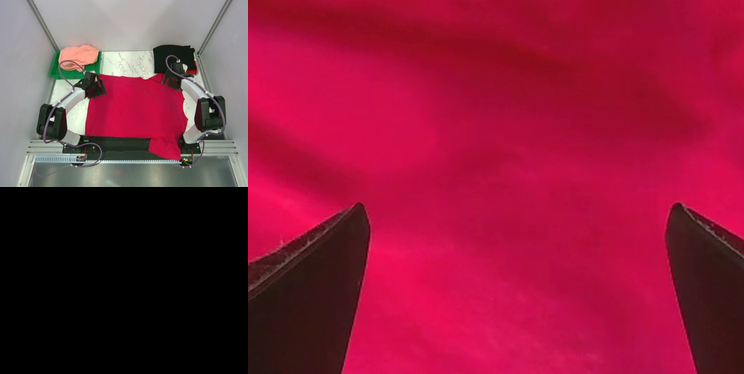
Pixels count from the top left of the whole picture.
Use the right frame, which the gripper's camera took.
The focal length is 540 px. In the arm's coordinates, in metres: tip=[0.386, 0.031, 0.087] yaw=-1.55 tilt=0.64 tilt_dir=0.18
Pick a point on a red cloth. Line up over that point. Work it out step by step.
Red cloth: at (500, 162)
Going straight down, the gripper lands at: (537, 163)
Gap right in the picture ≈ -0.015 m
Gap up in the picture ≈ 0.000 m
Picture right, in the arm's axes = (cos(yaw), sin(yaw)) = (cos(-1.55), sin(-1.55)) = (0.021, -1.000)
Picture up, in the arm's axes = (-sin(yaw), cos(yaw)) = (1.000, 0.021)
Move = gap right * picture right + gap up * picture up = -0.015 * (0.021, -1.000) + 0.000 * (1.000, 0.021) = (0.000, 0.015) m
Target = tip + move = (0.386, 0.031) + (0.000, 0.015) = (0.386, 0.046) m
Length of the move = sqrt(0.000^2 + 0.015^2) = 0.015 m
Lined up already (within 0.02 m)? 0.015 < 0.02, so yes
